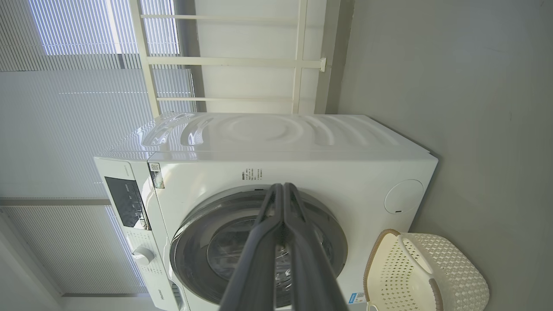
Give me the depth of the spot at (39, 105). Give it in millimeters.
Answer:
1118 mm
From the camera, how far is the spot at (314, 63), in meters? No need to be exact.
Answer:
1.06 m
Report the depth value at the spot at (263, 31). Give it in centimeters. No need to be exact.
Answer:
100 cm
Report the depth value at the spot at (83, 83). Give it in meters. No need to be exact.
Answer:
1.10 m
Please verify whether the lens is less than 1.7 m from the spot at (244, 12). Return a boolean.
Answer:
true
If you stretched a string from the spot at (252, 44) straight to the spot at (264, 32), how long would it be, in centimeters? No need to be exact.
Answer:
8 cm
